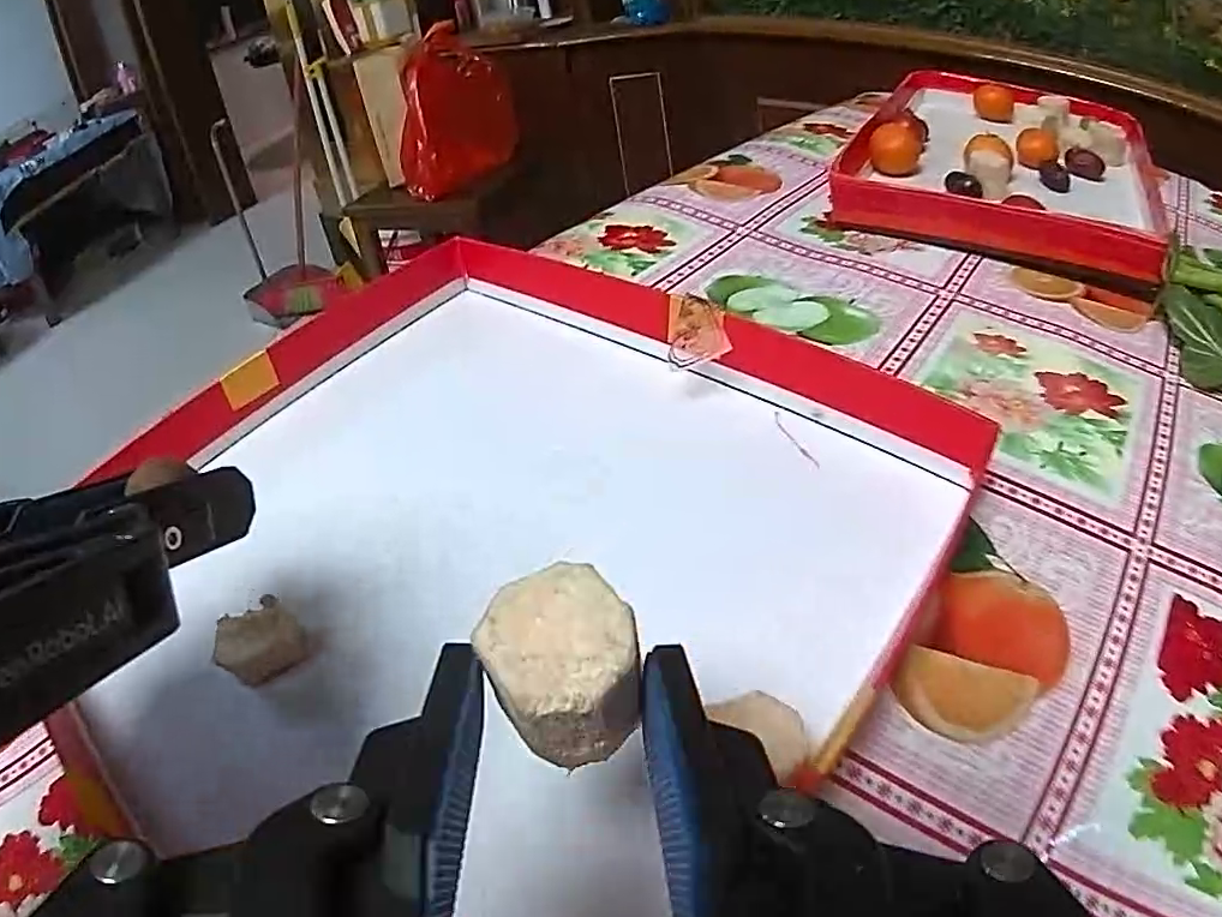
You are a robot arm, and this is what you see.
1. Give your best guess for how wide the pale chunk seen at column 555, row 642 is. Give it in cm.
2.4 cm
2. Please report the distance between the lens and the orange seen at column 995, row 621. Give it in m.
0.187 m
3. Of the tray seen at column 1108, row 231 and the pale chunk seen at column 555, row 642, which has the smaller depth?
the pale chunk
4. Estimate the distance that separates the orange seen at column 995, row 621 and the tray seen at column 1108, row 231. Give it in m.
0.242 m
